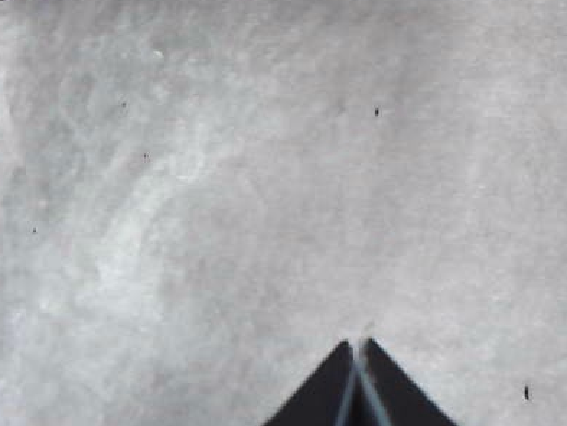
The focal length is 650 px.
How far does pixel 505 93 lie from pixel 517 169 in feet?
0.13

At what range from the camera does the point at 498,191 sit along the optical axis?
30.2 cm

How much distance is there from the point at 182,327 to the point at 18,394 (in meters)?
0.17

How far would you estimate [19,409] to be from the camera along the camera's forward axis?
1.603ft

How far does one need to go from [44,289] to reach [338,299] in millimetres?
259

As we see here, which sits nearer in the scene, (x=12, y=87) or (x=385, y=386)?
(x=385, y=386)

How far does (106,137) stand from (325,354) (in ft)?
0.83

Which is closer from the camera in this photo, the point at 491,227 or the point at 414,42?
the point at 491,227

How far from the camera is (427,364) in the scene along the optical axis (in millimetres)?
305

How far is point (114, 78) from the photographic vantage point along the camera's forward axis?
0.51 meters

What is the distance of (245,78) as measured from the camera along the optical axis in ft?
1.39

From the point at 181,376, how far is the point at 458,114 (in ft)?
0.73

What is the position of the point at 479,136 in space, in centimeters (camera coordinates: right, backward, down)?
(9.7, -31.5, -3.8)

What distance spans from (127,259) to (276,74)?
160 millimetres

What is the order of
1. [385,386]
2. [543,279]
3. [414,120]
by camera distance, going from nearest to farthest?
1. [385,386]
2. [543,279]
3. [414,120]

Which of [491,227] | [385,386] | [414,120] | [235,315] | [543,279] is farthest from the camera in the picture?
[235,315]

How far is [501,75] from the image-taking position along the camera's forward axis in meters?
0.31

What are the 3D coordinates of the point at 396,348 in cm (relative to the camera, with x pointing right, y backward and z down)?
(5.6, -31.7, 6.8)

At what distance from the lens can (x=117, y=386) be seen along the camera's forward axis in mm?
430

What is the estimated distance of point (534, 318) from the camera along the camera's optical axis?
27.8 centimetres

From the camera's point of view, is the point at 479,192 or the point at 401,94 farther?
the point at 401,94

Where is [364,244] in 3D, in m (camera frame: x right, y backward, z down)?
(0.043, -0.342, 0.017)

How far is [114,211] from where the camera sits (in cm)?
47.3
